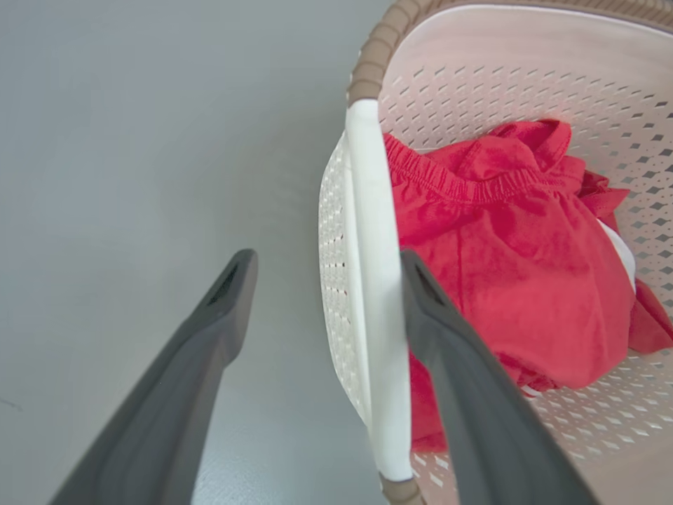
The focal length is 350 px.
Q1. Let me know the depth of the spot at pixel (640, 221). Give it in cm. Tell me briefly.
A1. The spot at pixel (640, 221) is at a depth of 23.2 cm.

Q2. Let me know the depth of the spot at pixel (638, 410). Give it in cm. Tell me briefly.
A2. The spot at pixel (638, 410) is at a depth of 19.5 cm.

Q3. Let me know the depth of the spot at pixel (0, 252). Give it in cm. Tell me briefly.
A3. The spot at pixel (0, 252) is at a depth of 18.8 cm.

